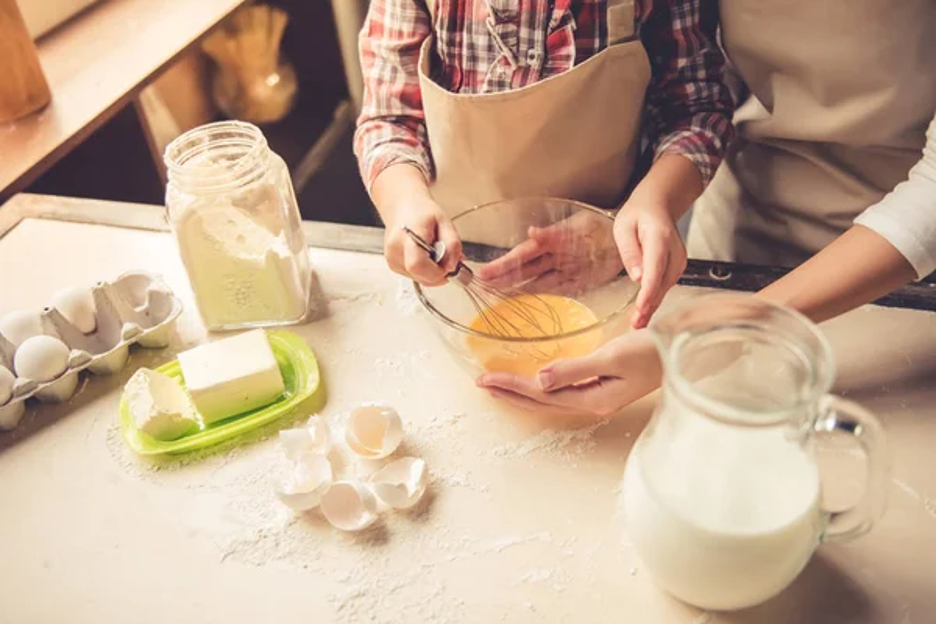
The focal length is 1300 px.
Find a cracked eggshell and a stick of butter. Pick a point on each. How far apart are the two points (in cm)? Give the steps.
Cracked eggshell: pixel (373, 431), depth: about 108.6 cm
Stick of butter: pixel (231, 375), depth: about 111.1 cm
Offset across the image: about 13.2 cm
Depth offset = 111.1 - 108.6 = 2.5 cm
Distance = sqrt(offset across the image^2 + depth offset^2) = sqrt(13.2^2 + 2.5^2) = 13.4 cm
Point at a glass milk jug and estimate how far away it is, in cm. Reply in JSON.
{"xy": [741, 454], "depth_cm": 87.7}
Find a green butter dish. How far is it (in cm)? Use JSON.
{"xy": [244, 421], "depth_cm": 112.0}
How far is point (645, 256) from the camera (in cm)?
111.1
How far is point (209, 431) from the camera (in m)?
1.118
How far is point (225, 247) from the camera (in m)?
1.179
